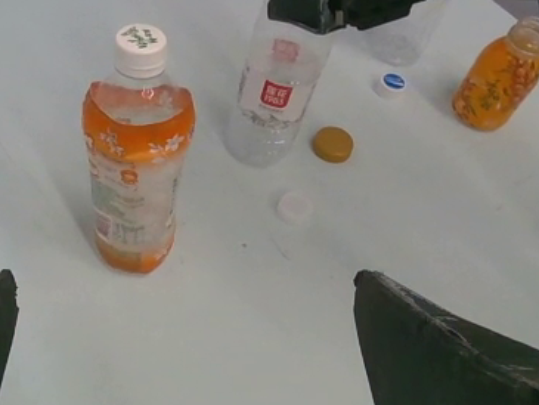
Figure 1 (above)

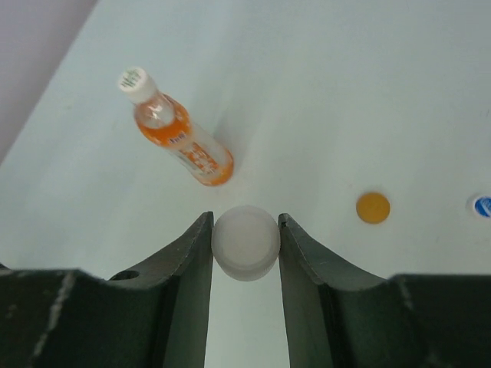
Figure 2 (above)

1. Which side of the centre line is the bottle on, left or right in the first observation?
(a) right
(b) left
(b)
